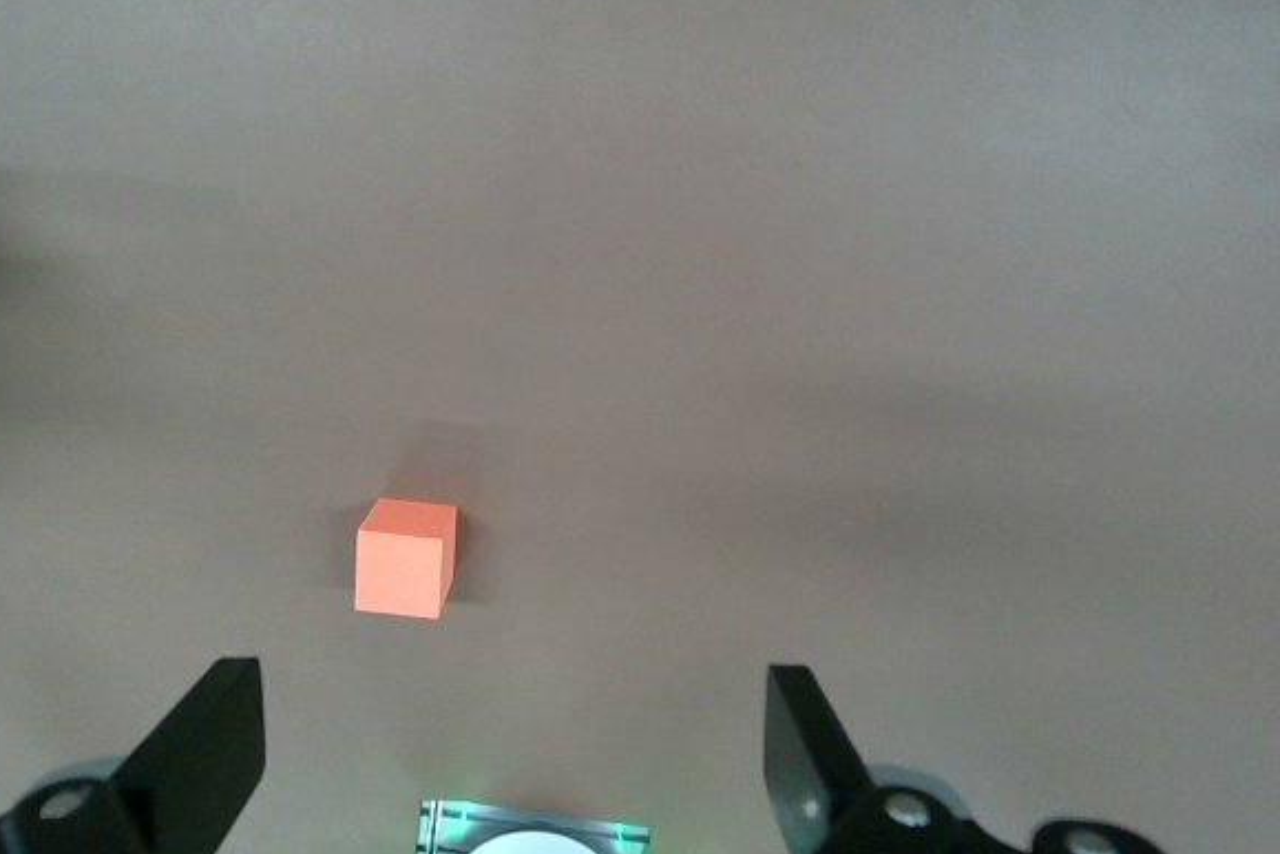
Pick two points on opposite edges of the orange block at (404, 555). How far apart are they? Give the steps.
Physical size ≈ 7.9 cm
Edge pixels: (398, 613), (410, 503)
Size in the image = √((410 - 398)² + (613 - 503)²) = 111 px
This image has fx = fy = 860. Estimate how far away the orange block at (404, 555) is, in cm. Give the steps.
Depth = focal length × physical size / size in the image = 860 × 7.9 / 111 = 61.2 cm
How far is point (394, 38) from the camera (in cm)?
56.0
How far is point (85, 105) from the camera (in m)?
0.575
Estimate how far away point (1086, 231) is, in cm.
58.2
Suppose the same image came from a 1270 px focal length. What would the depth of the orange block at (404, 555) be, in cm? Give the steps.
Depth = focal length × physical size / size in the image = 1270 × 7.9 / 111 = 90.4 cm
